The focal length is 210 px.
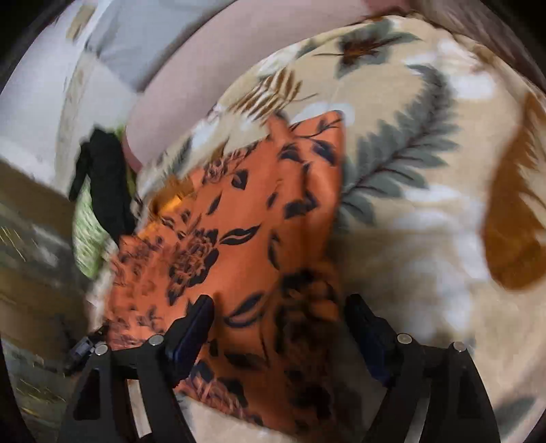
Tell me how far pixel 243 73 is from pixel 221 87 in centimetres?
5.2

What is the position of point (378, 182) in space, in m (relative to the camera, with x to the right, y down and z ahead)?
(0.080, -0.045, 0.146)

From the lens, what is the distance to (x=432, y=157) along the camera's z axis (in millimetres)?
122

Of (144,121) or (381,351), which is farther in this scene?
(144,121)

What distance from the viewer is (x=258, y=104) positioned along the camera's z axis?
0.290m

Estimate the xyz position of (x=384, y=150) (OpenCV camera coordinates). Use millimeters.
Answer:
(92, -76, 151)

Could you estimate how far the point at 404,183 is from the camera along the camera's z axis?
0.133 m

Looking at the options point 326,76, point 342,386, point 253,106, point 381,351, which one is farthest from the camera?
point 253,106

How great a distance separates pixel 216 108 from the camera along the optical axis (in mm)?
341

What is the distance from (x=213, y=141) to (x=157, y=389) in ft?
1.219

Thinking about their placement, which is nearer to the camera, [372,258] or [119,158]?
[372,258]

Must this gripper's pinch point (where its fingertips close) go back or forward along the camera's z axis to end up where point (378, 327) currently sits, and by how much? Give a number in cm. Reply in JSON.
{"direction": "back", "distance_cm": 5.3}

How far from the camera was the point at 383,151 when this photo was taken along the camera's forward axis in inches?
5.94

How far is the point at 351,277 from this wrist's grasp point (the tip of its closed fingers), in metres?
0.051

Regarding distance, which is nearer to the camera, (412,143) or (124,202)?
(412,143)

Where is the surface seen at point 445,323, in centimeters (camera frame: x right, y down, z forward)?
(9.8, 4.9, 8.5)

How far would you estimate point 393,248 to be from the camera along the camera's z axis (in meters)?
0.123

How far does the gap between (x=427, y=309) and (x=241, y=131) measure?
0.326 m

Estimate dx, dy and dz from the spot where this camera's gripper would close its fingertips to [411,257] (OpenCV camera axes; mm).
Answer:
(85, -25, -15)

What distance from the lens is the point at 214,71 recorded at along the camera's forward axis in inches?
11.55

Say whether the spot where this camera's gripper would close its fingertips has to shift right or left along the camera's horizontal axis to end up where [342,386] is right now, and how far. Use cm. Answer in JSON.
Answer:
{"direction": "right", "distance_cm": 3.7}

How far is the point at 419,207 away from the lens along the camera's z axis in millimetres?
122

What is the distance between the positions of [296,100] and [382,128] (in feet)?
0.499

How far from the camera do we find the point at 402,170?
0.449 feet

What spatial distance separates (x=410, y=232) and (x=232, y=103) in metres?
0.369

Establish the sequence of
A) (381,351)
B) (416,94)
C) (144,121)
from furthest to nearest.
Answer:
(144,121)
(416,94)
(381,351)
